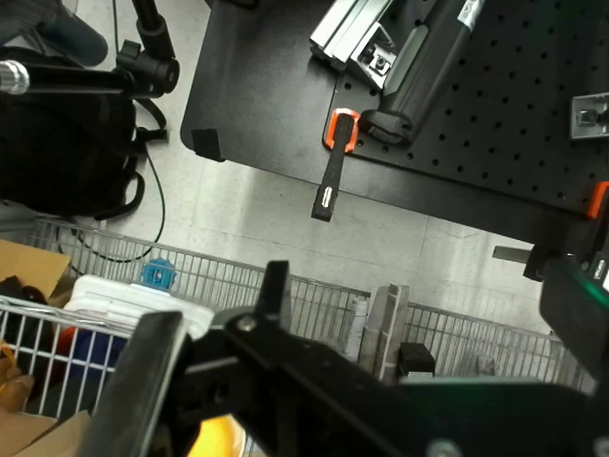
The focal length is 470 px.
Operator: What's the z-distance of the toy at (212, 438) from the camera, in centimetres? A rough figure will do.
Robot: I'd estimate 47 centimetres.
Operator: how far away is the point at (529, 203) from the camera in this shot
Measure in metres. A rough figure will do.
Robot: Roughly 0.45 metres from the viewpoint.
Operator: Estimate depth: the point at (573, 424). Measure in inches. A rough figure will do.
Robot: It's roughly 3 inches from the lens.
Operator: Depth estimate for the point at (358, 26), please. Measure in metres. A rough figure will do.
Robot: Estimated at 0.42 metres.
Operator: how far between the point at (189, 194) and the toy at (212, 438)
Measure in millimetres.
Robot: I'd say 860 millimetres.
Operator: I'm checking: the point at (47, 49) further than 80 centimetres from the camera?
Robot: yes
